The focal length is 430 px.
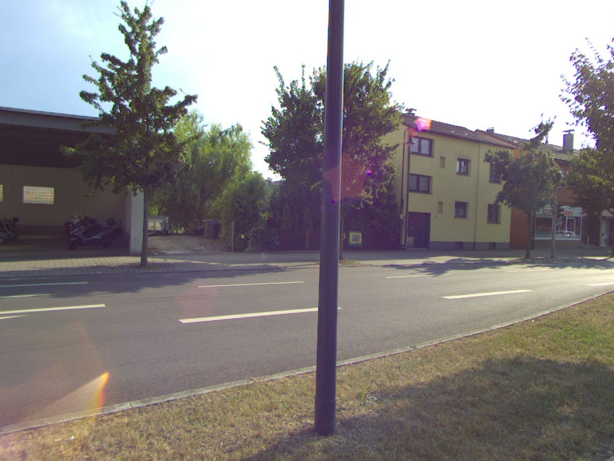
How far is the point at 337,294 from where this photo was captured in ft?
30.2

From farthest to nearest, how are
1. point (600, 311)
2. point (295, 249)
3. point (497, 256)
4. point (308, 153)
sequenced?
point (497, 256) > point (295, 249) > point (308, 153) > point (600, 311)

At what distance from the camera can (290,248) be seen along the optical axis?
21.4 m

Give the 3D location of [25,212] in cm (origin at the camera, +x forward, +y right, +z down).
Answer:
(3125, -2107, -131)

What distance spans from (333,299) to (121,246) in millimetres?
13377

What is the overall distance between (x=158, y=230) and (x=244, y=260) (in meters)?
12.9

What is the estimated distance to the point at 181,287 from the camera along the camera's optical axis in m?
9.75

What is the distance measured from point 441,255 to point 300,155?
31.8ft

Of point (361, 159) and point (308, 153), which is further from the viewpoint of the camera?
point (361, 159)

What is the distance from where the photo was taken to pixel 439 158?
2751 cm

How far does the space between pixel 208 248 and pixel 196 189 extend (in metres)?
8.29

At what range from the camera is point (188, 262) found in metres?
14.7

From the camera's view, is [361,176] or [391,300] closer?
[391,300]

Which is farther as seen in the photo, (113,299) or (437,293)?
(437,293)

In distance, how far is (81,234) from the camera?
18.0 m

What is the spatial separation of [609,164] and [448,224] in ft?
70.7

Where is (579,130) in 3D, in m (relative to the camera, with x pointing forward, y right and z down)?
(7.75, 4.85, -1.72)

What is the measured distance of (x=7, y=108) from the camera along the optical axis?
49.4 feet

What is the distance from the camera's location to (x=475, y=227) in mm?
29450

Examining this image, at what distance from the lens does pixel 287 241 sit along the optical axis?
2161 centimetres

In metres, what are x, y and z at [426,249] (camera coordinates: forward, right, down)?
(24.71, 6.82, 1.05)

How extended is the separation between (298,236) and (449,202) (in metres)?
11.5

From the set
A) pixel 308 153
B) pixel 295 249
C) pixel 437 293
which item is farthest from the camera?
pixel 295 249
